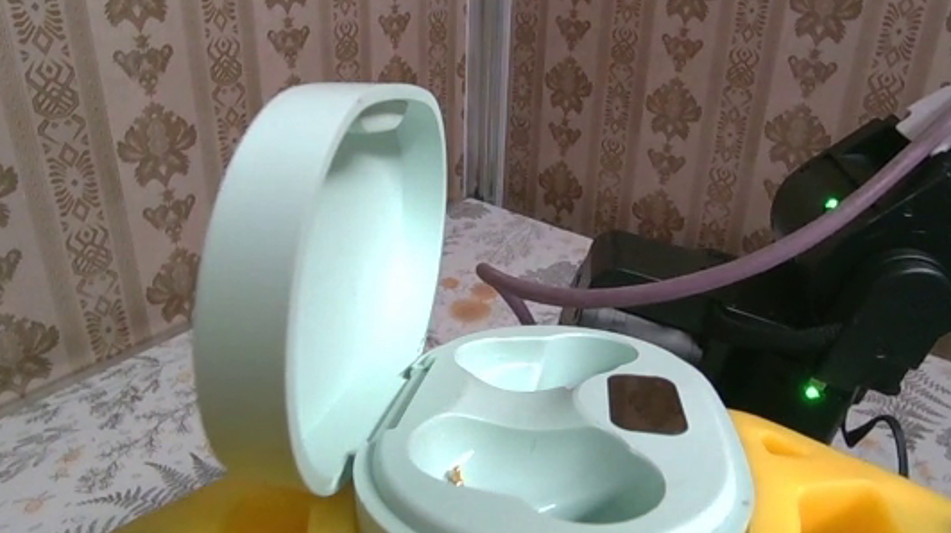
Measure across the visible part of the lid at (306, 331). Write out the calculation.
Physical size ≈ 3.7 cm
Edges: (277, 482), (356, 84)
Size in pixels = √((356 - 277)² + (482 - 84)²) = 406 px
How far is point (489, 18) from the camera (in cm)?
88.1
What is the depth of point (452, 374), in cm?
8.9
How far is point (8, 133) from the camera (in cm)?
49.8
